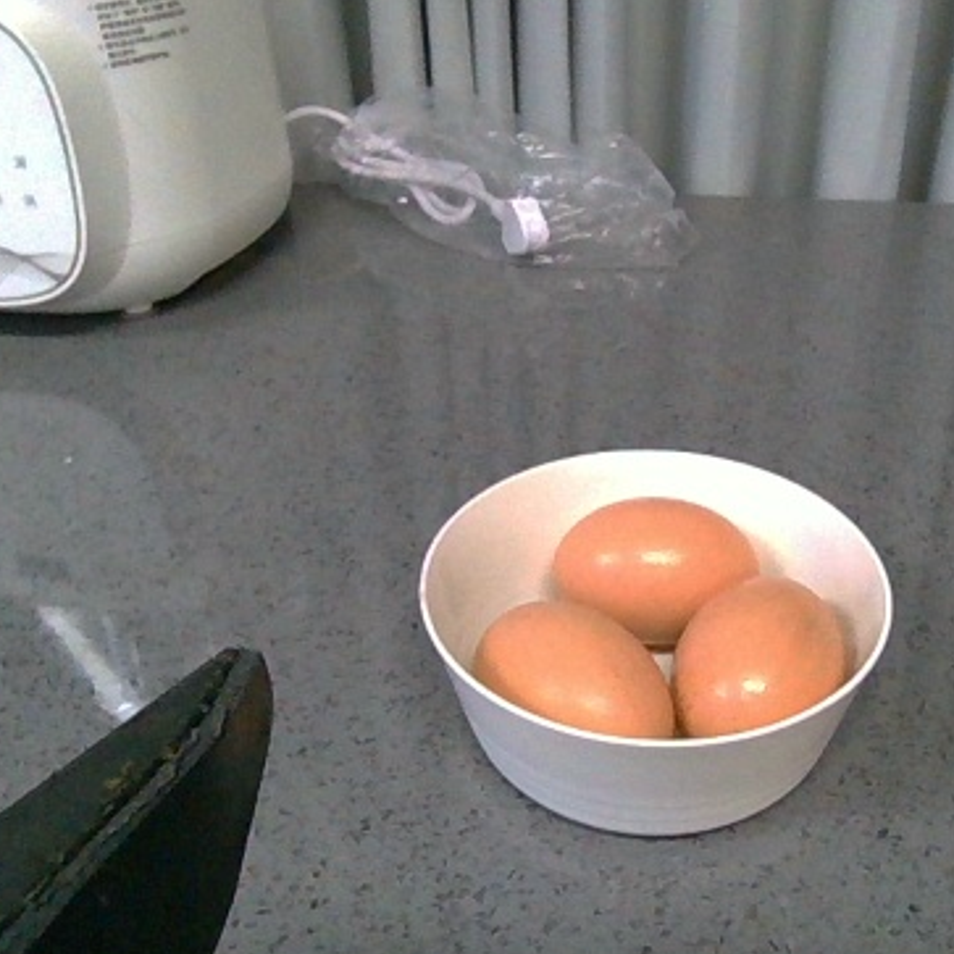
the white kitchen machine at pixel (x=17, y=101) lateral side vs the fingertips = Left.
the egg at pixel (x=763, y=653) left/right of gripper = Right.
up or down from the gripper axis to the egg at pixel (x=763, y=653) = Down.
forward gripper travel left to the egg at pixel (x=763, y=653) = 11.4cm.
